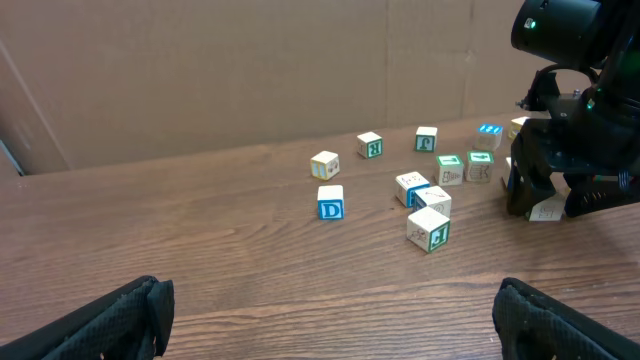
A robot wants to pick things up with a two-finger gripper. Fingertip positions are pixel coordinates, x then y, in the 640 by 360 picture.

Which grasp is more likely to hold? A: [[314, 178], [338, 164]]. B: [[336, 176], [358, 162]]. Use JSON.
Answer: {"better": "A", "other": "slips"}

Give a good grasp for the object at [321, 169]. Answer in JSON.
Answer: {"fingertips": [[304, 173], [346, 168]]}

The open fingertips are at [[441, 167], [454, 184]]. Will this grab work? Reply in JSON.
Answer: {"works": true}

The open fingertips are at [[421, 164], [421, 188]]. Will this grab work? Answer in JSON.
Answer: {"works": false, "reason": "misses"}

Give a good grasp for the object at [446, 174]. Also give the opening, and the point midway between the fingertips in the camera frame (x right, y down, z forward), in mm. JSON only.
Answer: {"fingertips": [[431, 165], [459, 187]], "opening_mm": 64, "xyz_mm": [165, -6, 433]}

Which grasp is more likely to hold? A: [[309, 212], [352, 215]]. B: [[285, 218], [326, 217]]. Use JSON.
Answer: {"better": "A", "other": "finger_hits_object"}

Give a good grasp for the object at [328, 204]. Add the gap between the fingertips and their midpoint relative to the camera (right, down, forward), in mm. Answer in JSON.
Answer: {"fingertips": [[312, 208], [352, 207]], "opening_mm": 50, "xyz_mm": [14, 34, 399]}

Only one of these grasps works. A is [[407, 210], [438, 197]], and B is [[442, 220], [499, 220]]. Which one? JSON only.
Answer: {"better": "A", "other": "finger_hits_object"}

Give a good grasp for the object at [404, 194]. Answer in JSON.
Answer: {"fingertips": [[406, 214], [458, 210]]}

